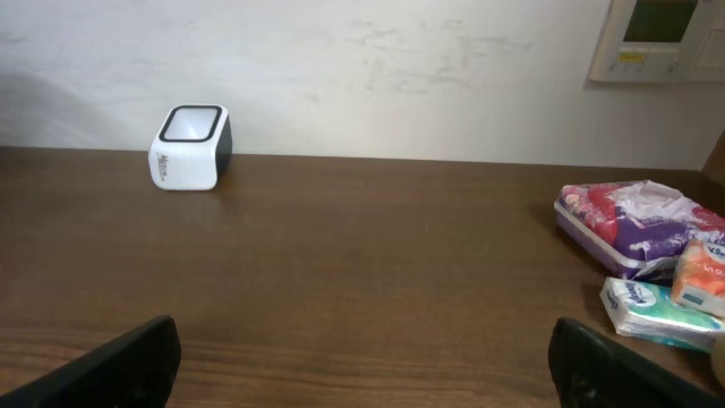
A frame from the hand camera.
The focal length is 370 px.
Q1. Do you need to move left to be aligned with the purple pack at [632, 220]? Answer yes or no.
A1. no

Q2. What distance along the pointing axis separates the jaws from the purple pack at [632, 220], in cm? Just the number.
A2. 24.6

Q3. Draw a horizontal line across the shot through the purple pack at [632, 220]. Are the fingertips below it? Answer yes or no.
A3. yes

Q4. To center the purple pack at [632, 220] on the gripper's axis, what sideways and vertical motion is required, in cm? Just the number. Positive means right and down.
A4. [26.4, 9.1]

